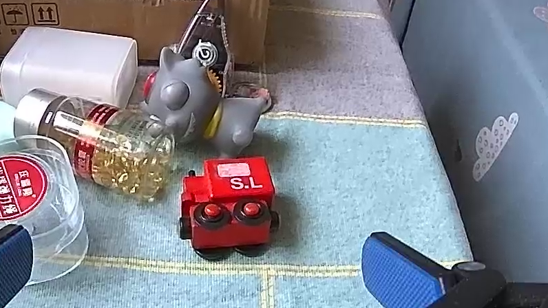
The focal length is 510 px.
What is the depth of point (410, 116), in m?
0.370
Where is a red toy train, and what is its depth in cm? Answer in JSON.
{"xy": [230, 207], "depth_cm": 26.8}
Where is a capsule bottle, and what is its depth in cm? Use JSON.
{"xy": [113, 145], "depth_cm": 28.1}
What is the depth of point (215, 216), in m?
0.258
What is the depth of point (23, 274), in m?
0.119
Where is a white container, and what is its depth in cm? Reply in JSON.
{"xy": [72, 62], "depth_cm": 33.1}
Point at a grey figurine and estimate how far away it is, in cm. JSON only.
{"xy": [196, 97], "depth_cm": 30.1}
